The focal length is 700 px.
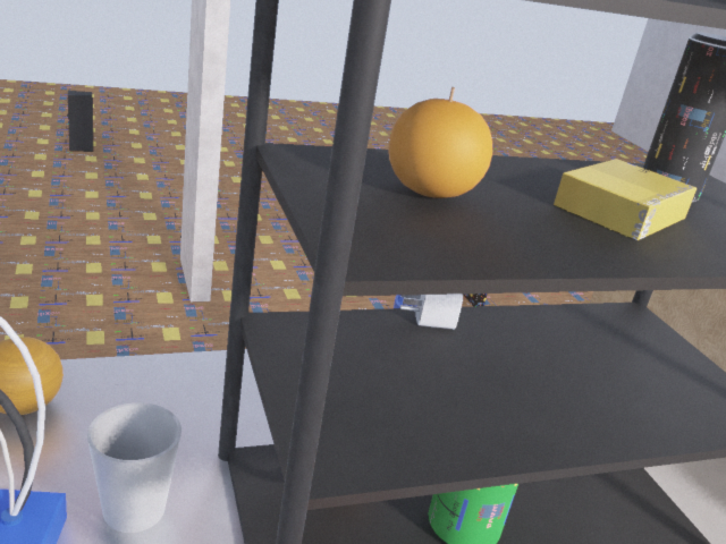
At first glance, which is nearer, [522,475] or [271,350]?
[522,475]

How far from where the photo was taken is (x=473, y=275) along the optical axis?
1.361 feet

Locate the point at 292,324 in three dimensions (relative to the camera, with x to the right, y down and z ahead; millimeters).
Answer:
(-65, 48, 641)

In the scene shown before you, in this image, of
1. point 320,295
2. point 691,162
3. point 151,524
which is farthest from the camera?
point 151,524

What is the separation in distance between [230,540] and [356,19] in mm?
488

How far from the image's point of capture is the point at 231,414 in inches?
27.09

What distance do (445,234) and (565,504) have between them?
1.315 ft

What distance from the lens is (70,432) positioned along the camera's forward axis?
0.717 metres

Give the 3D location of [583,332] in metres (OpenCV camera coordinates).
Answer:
(0.224, 0.062, 0.714)

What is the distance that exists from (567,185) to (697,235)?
107 millimetres

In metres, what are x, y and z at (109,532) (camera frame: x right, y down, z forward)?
(-0.222, 0.228, 0.617)

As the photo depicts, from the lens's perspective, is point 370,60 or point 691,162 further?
point 691,162

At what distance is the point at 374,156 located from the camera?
1.922 ft

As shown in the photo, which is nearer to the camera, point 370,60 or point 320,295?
point 370,60

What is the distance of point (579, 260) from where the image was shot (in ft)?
1.511

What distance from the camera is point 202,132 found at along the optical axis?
2.137 m

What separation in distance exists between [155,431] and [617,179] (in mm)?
452

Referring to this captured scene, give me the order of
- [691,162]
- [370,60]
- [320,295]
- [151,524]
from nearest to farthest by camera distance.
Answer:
[370,60]
[320,295]
[691,162]
[151,524]

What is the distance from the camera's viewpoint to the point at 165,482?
0.609 m

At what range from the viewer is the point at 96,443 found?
60.8cm

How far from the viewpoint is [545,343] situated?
68.2cm

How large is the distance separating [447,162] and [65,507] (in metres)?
0.442

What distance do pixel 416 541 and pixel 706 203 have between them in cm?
40.0
